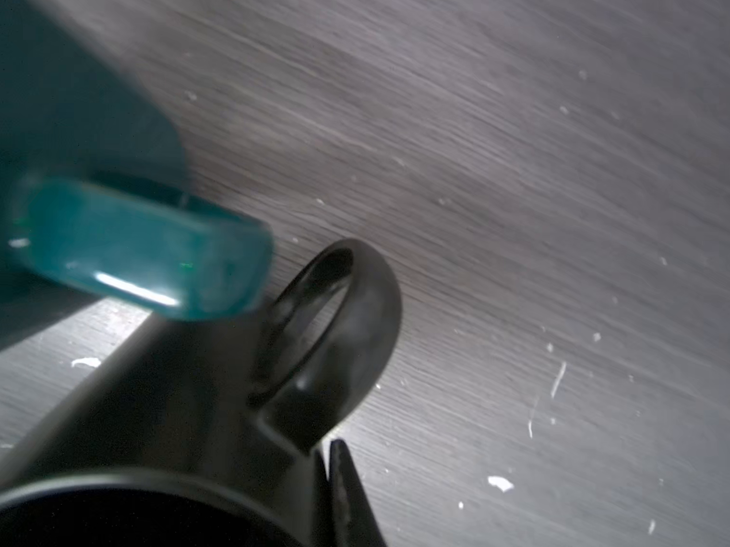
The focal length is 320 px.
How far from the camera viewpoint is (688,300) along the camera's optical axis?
0.168 meters

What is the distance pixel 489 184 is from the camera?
148 millimetres

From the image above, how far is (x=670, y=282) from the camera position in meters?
0.165

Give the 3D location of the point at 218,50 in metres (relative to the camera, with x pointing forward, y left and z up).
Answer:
(0.122, 0.060, 0.084)

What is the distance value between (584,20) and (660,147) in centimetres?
5.8

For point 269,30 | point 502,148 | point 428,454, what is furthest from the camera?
point 428,454

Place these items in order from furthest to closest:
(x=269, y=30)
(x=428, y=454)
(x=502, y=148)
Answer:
(x=428, y=454)
(x=502, y=148)
(x=269, y=30)

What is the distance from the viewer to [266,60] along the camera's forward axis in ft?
0.413

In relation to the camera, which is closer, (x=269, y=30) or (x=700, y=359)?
(x=269, y=30)

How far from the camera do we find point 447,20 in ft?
0.440

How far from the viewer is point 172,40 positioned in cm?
11.9

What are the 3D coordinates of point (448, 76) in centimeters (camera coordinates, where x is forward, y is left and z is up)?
(13.8, -3.3, 7.5)

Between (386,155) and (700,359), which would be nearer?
(386,155)

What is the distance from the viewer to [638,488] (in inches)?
7.16

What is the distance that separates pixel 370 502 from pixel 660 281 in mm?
165

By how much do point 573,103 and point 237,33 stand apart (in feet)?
0.459

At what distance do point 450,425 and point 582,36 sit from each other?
165 millimetres

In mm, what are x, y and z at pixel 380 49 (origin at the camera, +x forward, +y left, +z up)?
(132, -5, 84)

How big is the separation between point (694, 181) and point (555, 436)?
120 mm

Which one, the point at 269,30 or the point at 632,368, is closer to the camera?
the point at 269,30

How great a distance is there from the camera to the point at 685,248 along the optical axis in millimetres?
164

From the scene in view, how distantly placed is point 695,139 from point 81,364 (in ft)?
0.934

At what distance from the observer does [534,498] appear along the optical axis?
0.580ft
